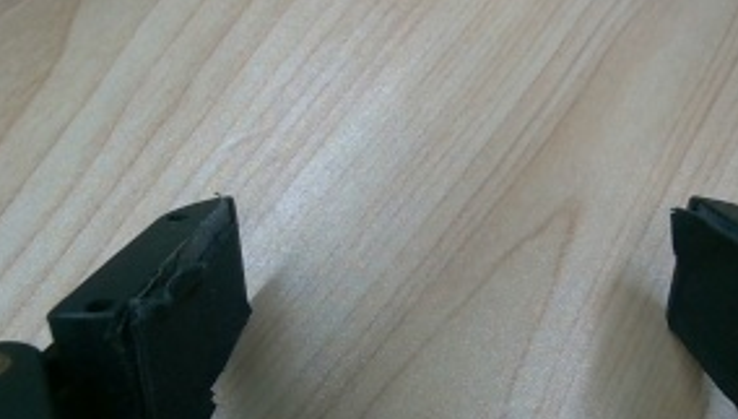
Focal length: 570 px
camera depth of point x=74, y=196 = 11.7 cm
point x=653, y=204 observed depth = 10.6 cm
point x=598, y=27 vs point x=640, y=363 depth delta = 3.6 cm
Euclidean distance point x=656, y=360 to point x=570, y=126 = 5.0 cm
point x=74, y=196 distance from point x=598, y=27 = 11.8 cm
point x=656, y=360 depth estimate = 9.2 cm
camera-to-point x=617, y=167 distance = 11.1 cm
